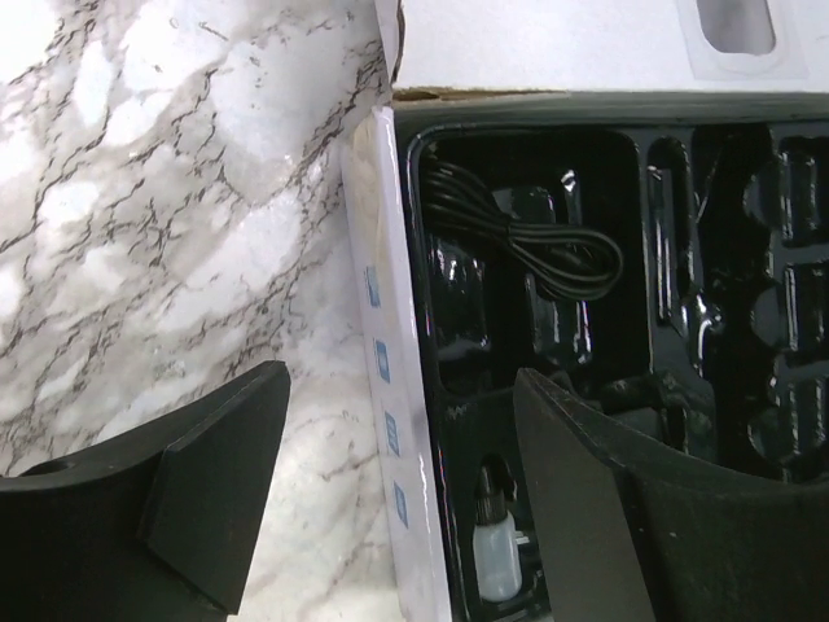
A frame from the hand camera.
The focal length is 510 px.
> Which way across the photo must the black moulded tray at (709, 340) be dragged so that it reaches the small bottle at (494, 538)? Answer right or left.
left
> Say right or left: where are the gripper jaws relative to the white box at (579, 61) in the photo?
left
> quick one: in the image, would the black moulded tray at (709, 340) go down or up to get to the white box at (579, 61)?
up
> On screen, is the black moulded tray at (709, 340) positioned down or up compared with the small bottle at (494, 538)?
up
